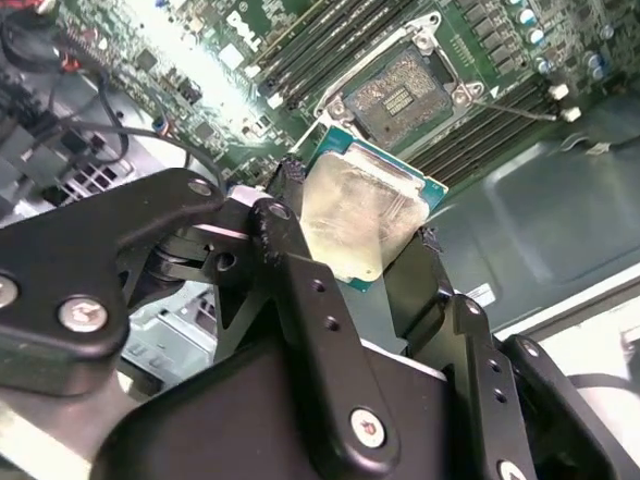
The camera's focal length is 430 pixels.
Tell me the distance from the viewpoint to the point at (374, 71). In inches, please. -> Roughly 11.3 inches
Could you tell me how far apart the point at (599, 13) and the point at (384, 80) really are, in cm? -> Roughly 13.8 centimeters
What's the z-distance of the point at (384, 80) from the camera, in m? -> Roughly 0.290 meters
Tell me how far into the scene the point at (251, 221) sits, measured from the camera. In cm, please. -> Roughly 11.1 centimeters
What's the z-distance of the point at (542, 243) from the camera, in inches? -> Roughly 10.1 inches
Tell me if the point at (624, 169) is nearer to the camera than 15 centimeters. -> No
